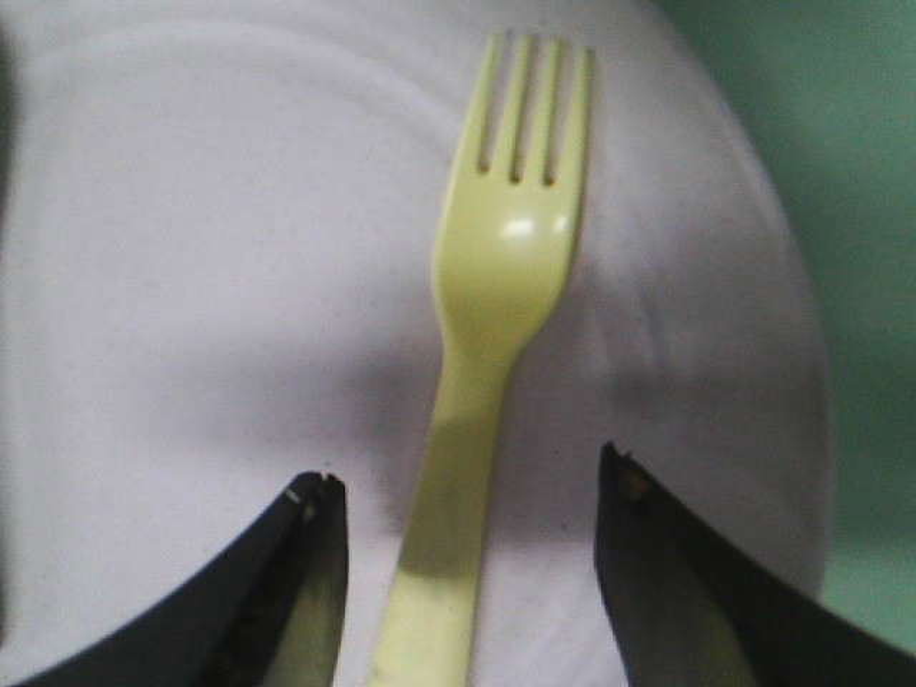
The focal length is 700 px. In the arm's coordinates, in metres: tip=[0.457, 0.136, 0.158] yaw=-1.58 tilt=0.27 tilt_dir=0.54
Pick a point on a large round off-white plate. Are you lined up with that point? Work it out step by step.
Large round off-white plate: pixel (226, 171)
Where the gripper would land: (485, 479)
Offset right in the image ~ -0.051 m
Offset up in the image ~ 0.060 m
Image right, in the arm's axes = (cos(yaw), sin(yaw)) = (cos(-1.58), sin(-1.58)) = (-0.009, -1.000)
Image up, in the arm's axes = (-sin(yaw), cos(yaw)) = (1.000, -0.009)
Move = offset right * image right + offset up * image up = -0.051 * (-0.009, -1.000) + 0.060 * (1.000, -0.009) = (0.060, 0.050) m
Target = tip + move = (0.457, 0.136) + (0.060, 0.050) = (0.517, 0.186) m
Length of the move = sqrt(0.060**2 + 0.050**2) = 0.078 m
Lined up (within 0.02 m)? 0.078 >= 0.02, so no
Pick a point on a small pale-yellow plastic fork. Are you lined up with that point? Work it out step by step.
Small pale-yellow plastic fork: pixel (510, 221)
Where the gripper would land: (485, 479)
Offset right in the image ~ 0.006 m
Offset up in the image ~ 0.049 m
Image right, in the arm's axes = (cos(yaw), sin(yaw)) = (cos(-1.58), sin(-1.58)) = (-0.009, -1.000)
Image up, in the arm's axes = (-sin(yaw), cos(yaw)) = (1.000, -0.009)
Move = offset right * image right + offset up * image up = 0.006 * (-0.009, -1.000) + 0.049 * (1.000, -0.009) = (0.049, -0.006) m
Target = tip + move = (0.457, 0.136) + (0.049, -0.006) = (0.506, 0.130) m
Length of the move = sqrt(0.049**2 + (-0.006)**2) = 0.049 m
Lined up (within 0.02 m)? 0.049 >= 0.02, so no
